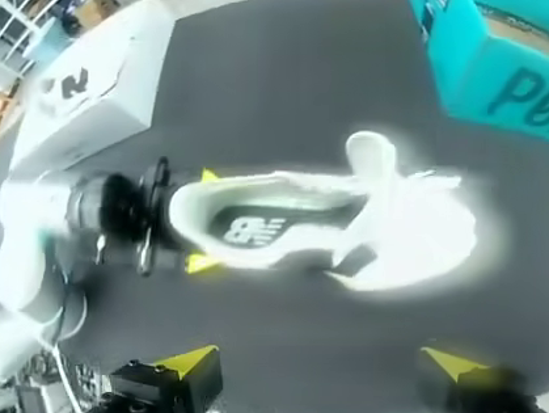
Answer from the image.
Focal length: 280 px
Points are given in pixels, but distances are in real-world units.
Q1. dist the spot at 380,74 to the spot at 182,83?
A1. about 304 millimeters

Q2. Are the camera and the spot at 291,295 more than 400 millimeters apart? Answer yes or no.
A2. no

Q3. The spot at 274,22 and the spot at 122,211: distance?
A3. about 378 millimeters

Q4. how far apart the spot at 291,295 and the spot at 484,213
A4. about 254 millimeters

